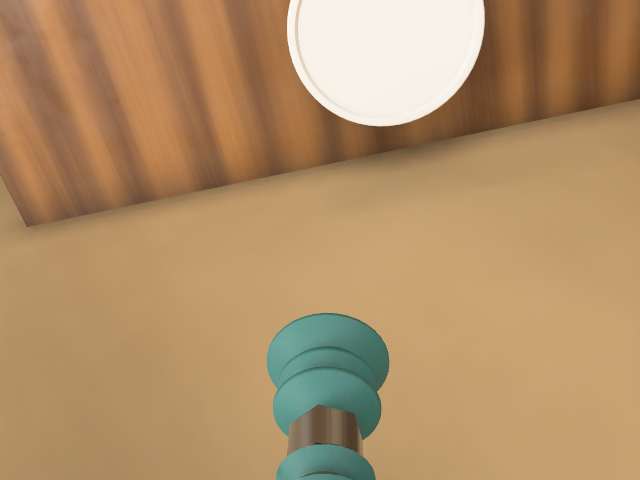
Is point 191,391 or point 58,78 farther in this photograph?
point 58,78

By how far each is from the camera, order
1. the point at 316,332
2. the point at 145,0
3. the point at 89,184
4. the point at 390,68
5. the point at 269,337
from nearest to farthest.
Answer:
1. the point at 316,332
2. the point at 269,337
3. the point at 390,68
4. the point at 145,0
5. the point at 89,184

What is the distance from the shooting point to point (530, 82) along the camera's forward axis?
1.575ft

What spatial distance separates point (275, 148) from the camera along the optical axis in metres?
0.512

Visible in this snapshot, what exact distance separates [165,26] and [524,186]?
0.295 meters

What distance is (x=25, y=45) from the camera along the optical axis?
0.476m

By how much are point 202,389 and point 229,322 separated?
5.3cm

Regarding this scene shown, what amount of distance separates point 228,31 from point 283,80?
5.6 centimetres

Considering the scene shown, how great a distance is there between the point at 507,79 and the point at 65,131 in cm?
36.9

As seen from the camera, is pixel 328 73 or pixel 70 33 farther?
pixel 70 33

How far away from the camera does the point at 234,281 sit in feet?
1.236

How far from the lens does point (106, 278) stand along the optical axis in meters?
0.422

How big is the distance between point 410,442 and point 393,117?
0.774ft

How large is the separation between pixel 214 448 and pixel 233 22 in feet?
1.088

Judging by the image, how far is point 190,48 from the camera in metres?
0.474

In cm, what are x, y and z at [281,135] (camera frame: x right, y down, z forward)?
(-3.2, -8.8, 50.6)

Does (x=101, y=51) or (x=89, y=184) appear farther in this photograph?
(x=89, y=184)

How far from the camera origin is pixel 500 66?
475 mm

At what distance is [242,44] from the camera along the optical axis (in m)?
0.472

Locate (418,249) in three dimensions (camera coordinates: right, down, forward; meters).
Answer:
(0.059, 0.006, 0.359)

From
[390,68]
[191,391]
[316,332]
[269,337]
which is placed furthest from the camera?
[390,68]

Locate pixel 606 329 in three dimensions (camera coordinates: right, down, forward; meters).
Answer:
(0.126, 0.039, 0.263)

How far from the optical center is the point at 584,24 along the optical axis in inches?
18.04
